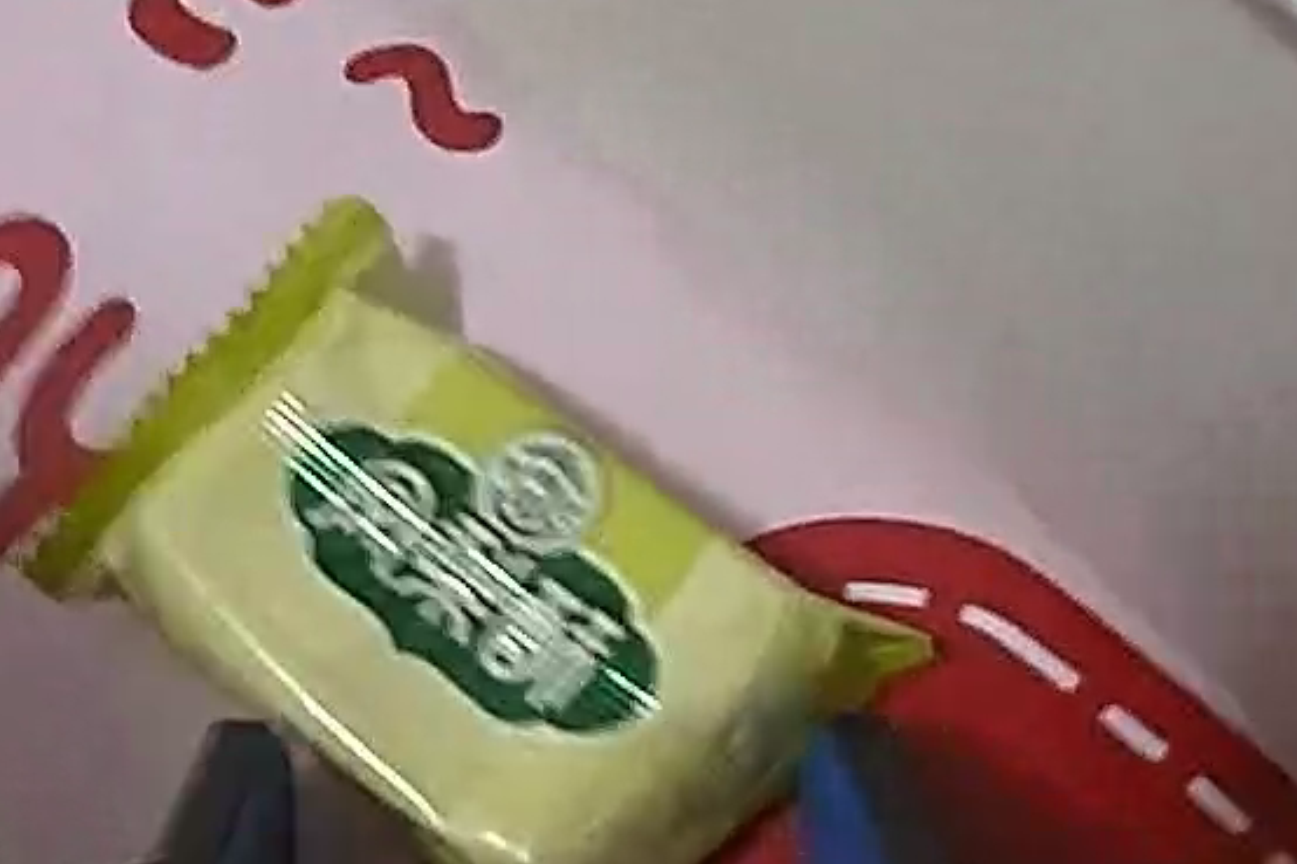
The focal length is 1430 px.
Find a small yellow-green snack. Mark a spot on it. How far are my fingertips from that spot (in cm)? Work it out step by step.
Where the fingertips would meet: pixel (558, 777), depth ≈ 12.9 cm
Small yellow-green snack: pixel (340, 509), depth ≈ 12.9 cm
Ahead = object depth − fingertip depth = 12.9 − 12.9 = 0.0 cm
Right of the fingertips ≈ -2.0 cm
Down from the fingertips ≈ -2.5 cm
Total distance = √(ahead² + right² + down²) = √(0.0² + (-2.0)² + (-2.5)²) = 3.2 cm
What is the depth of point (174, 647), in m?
0.137
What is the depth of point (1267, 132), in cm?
6.7
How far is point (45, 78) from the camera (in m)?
0.169
